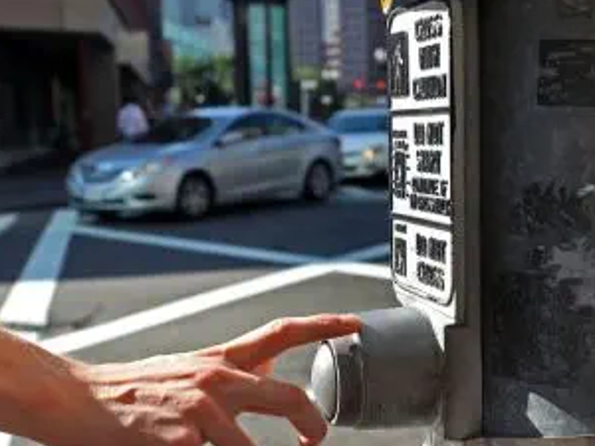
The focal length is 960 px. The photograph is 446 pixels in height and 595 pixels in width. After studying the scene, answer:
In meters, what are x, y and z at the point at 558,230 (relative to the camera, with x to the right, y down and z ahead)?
(0.33, 0.01, 1.21)

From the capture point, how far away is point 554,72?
1.19 metres

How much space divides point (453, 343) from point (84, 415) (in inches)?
20.1

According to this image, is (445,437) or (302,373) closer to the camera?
(445,437)

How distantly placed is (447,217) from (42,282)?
8210 millimetres

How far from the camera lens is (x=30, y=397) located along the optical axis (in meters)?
1.05

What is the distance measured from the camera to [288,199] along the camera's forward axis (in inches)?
585

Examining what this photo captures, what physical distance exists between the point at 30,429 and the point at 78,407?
2.1 inches

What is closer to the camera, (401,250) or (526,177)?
(526,177)

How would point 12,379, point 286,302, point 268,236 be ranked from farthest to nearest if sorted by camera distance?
1. point 268,236
2. point 286,302
3. point 12,379

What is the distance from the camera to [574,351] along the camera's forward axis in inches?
48.1

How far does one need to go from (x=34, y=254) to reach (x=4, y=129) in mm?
17995

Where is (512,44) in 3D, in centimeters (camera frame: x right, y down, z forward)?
(28, -23, 122)

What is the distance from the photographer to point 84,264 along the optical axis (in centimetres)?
996

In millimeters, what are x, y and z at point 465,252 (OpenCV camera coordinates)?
(224, 39, 1285)

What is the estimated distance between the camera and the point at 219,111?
14.6 meters

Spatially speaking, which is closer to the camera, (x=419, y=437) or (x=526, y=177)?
(x=526, y=177)

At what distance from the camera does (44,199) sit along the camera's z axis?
16837 millimetres

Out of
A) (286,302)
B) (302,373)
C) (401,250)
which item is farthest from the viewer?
(286,302)

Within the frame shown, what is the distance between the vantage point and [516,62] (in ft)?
4.02

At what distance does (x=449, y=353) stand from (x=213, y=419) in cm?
39

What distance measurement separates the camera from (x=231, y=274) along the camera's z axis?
9.19 meters

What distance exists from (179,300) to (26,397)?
7043mm
